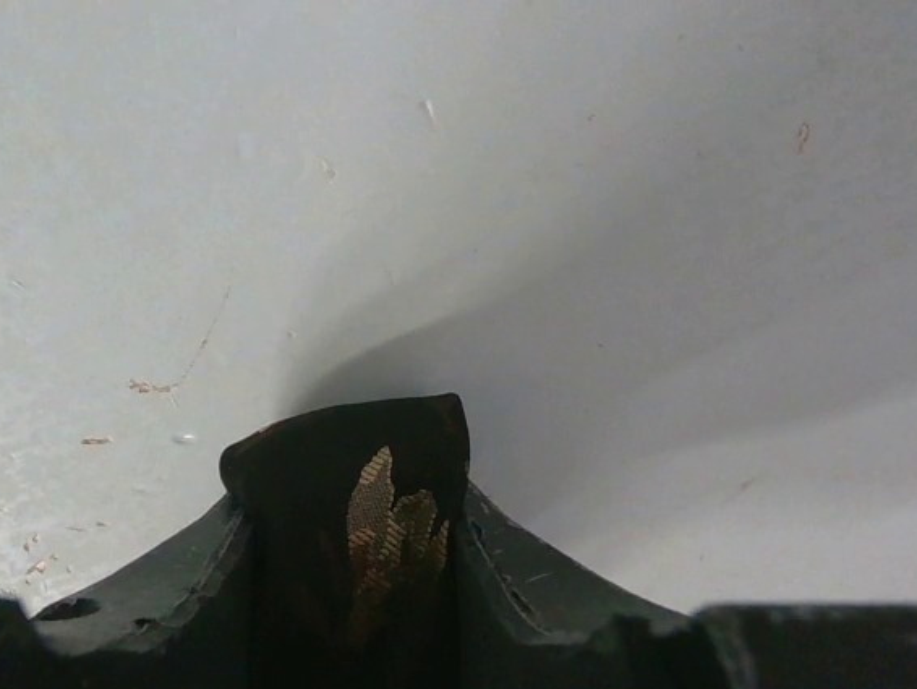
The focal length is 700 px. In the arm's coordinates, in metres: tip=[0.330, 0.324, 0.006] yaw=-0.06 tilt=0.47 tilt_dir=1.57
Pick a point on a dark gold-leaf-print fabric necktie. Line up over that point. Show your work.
Dark gold-leaf-print fabric necktie: at (347, 479)
Spot straight below the gripper: (352, 473)
Gap right in the picture ≈ 0.001 m
Gap up in the picture ≈ 0.018 m
Picture right, in the arm's axes = (cos(yaw), sin(yaw)) = (cos(-0.06), sin(-0.06)) = (0.998, -0.060)
Picture up, in the arm's axes = (-sin(yaw), cos(yaw)) = (0.060, 0.998)
Move = gap right × picture right + gap up × picture up = 0.001 × (0.998, -0.060) + 0.018 × (0.060, 0.998) = (0.002, 0.018) m
Target = tip + move = (0.330, 0.324) + (0.002, 0.018) = (0.332, 0.342) m
Distance to move = √(0.002² + 0.018²) = 0.018 m
Lined up to begin with (within 0.02 m)? 0.018 < 0.02, so yes
